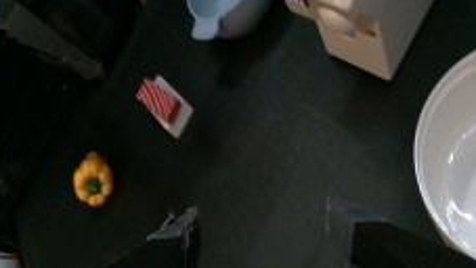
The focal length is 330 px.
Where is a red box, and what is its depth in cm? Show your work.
Position in the image: (164, 105)
Opposite edges: (142, 81), (185, 124)
Size in the image = √((185 - 142)² + (124 - 81)²) = 61 px
Actual size ≈ 7.9 cm
Depth = focal length × actual size / size in the image = 330 × 7.9 / 61 = 42.7 cm
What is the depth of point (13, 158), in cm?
68.5
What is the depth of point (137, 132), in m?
0.491
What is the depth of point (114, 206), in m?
0.466
